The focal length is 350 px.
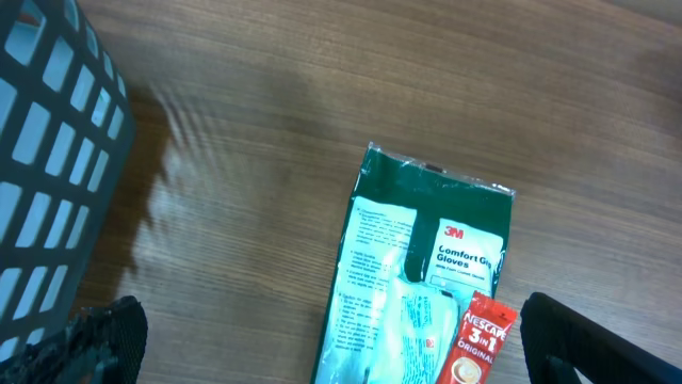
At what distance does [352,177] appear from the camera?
0.295 m

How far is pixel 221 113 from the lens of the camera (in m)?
0.291

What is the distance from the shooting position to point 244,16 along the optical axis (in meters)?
0.312

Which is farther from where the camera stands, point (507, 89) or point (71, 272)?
point (507, 89)

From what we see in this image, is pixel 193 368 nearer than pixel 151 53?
Yes

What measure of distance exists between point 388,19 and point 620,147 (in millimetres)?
264

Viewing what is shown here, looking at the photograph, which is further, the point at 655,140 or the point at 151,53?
the point at 655,140

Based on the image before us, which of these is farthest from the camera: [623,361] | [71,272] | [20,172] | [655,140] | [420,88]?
[655,140]

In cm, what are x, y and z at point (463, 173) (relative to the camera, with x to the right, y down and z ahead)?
(10.9, -1.8, 31.1)

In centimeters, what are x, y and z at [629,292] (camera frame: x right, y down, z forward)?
(26.1, 9.1, 31.0)

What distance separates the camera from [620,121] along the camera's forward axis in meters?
0.349

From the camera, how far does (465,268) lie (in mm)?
277

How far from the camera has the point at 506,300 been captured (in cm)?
29.2

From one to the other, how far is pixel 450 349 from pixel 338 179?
15.2cm

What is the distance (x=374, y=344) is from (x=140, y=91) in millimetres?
274

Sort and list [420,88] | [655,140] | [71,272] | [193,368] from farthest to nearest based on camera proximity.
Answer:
[655,140] → [420,88] → [193,368] → [71,272]

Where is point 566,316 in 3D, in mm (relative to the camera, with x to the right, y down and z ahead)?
(54, 29, 82)

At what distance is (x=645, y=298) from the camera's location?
0.311 m

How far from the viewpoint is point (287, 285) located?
0.884 ft

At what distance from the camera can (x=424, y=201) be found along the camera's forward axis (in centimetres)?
28.6

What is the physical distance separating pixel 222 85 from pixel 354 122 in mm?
118

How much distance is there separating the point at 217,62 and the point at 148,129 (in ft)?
0.268

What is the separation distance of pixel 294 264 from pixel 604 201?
29.7 centimetres
